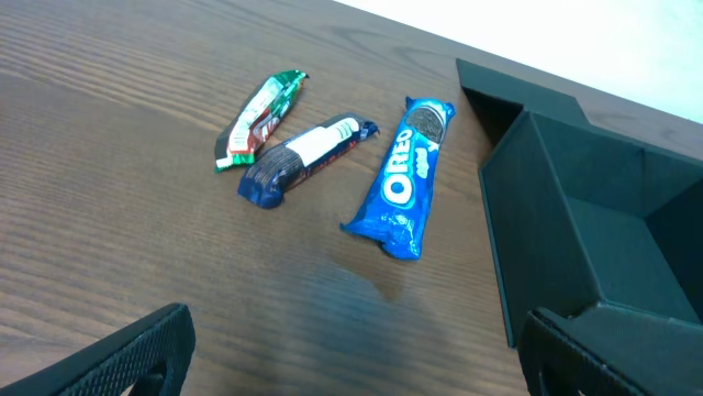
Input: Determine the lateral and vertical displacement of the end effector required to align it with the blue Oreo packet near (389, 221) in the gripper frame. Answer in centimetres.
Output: Aligning the claw with the blue Oreo packet near (389, 221) in the gripper's frame takes 2.5 cm to the right and 5.1 cm down.
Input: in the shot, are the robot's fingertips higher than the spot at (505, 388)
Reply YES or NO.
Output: YES.
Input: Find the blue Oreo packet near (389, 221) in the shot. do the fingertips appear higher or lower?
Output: The fingertips are lower in the shot.
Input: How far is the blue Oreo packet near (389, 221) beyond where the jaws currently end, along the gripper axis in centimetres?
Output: 14.5 cm from the fingertips.
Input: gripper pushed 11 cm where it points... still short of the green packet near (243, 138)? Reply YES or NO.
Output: YES.
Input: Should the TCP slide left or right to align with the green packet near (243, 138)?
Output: The green packet near (243, 138)? left.
